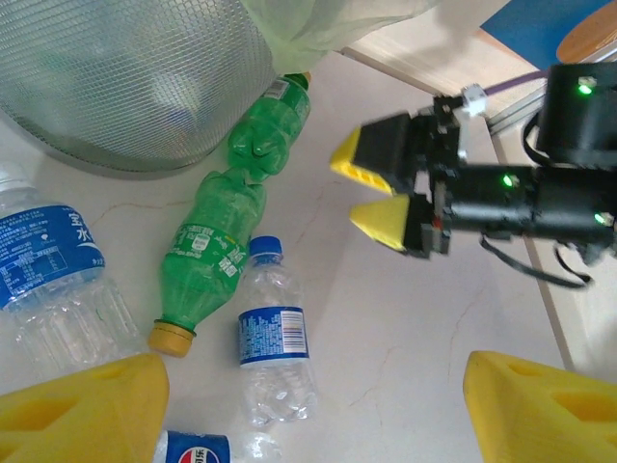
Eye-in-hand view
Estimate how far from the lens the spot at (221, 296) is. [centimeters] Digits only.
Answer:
29.5
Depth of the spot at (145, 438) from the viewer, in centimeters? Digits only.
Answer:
8.4
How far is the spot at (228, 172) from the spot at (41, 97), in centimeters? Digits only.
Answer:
14.2
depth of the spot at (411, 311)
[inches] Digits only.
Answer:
18.6
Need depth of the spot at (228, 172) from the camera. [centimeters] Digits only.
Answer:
33.5
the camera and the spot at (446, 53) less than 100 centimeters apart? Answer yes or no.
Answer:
yes
